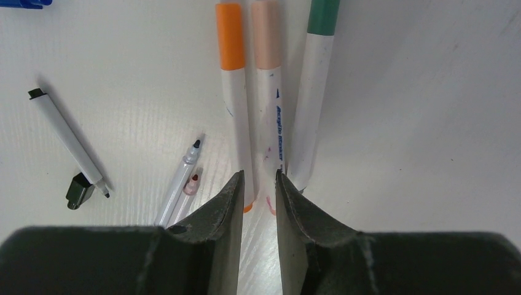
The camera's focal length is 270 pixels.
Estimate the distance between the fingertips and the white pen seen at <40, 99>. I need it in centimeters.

Around 14.9 cm

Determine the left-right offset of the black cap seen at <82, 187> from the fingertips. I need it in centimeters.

12.9 cm to the left

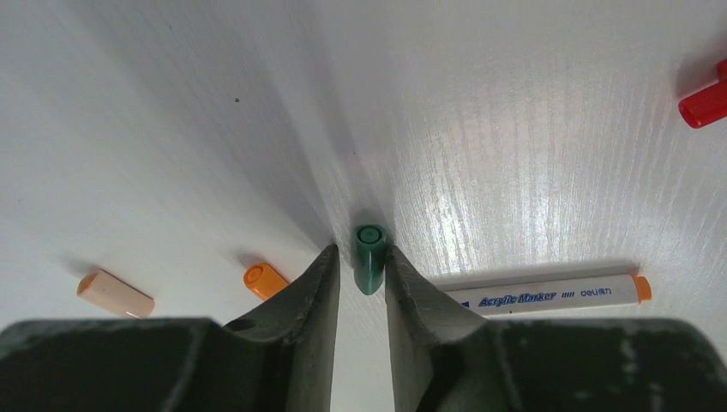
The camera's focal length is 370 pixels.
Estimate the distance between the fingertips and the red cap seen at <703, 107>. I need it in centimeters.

Around 11.3 cm

